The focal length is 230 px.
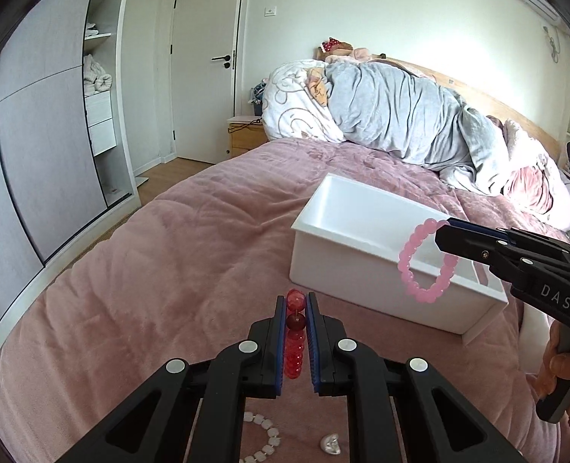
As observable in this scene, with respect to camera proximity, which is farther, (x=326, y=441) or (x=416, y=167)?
(x=416, y=167)

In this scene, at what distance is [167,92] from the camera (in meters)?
1.807

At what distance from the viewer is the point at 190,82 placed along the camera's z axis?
5.507 feet

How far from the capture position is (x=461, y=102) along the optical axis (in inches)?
27.79

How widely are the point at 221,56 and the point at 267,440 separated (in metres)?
2.116

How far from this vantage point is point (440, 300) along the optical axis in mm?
225

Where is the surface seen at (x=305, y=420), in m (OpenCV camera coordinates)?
(0.018, 0.178, 0.167)

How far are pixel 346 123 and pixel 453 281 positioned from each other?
79.6 cm

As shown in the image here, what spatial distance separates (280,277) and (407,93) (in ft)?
3.010

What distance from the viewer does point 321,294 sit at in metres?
0.293

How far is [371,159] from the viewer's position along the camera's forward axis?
2.646 feet

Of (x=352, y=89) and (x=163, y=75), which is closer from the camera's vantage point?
(x=352, y=89)

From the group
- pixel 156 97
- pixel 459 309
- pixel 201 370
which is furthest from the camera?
pixel 156 97

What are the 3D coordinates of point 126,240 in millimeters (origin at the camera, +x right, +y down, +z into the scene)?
(-249, 11, 305)

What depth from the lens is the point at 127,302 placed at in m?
0.235

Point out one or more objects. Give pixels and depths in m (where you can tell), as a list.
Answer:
- red bead bracelet [295,336]
- silver charm [330,445]
- white bead bracelet [261,442]
- pink blanket [183,270]: 0.291 m

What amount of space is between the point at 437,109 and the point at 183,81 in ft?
6.769

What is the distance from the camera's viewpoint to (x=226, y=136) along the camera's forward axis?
73.66 inches
